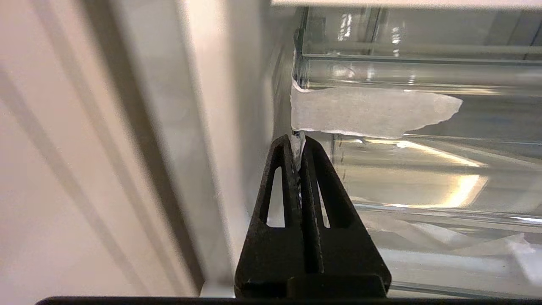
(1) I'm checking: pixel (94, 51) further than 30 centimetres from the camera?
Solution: No.
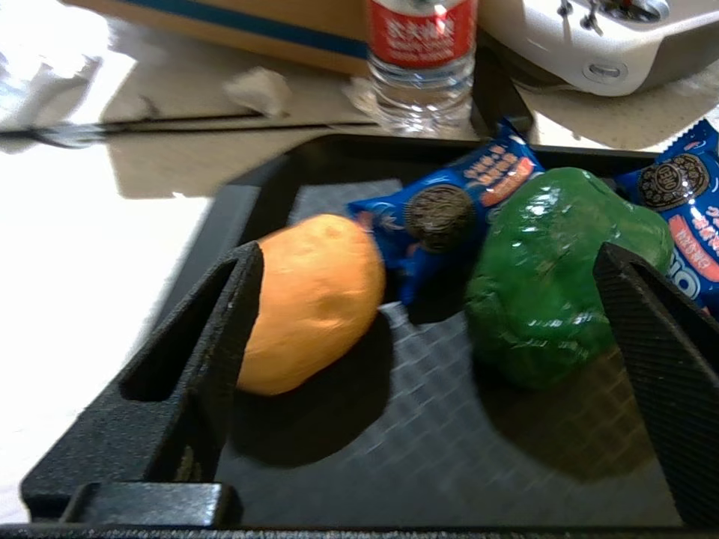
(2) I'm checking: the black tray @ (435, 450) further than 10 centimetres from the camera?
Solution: Yes.
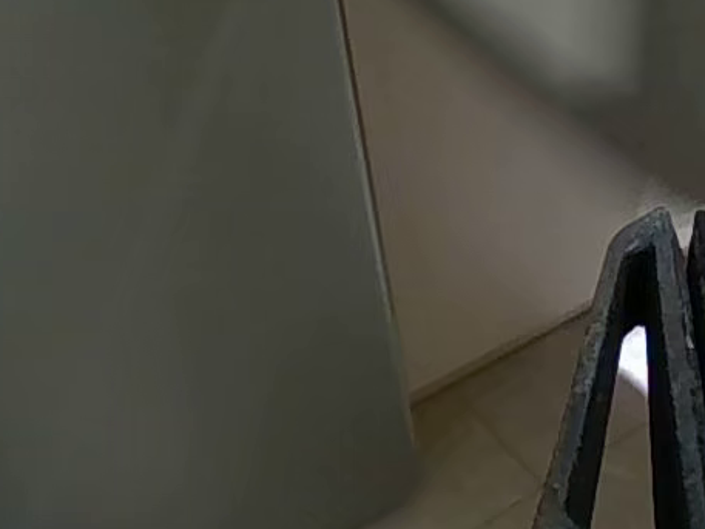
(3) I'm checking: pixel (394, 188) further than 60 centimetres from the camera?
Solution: Yes.
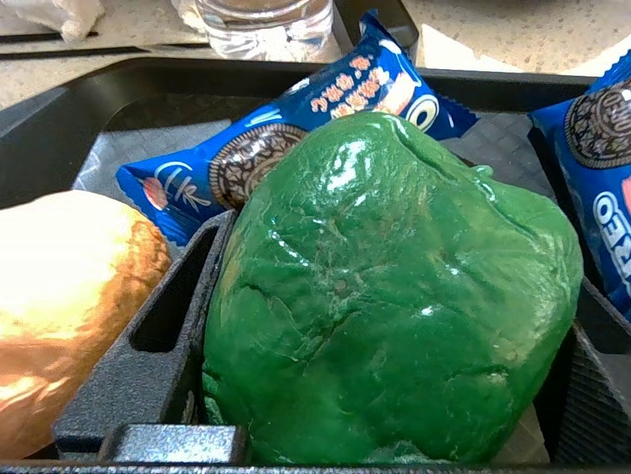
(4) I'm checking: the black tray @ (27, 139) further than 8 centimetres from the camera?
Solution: Yes.
